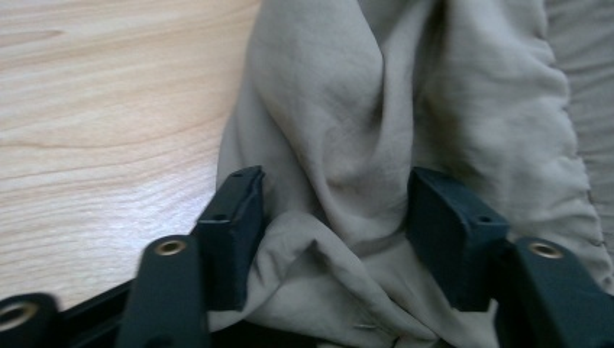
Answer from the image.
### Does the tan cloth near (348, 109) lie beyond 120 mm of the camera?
No.

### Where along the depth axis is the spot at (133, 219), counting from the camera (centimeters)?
11.2 cm.

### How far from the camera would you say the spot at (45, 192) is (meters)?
0.114 m.

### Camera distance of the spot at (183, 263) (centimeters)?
6.1 cm.

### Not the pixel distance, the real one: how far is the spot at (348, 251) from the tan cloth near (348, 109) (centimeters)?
3.9 cm.

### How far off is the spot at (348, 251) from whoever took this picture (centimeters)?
8.6 cm.

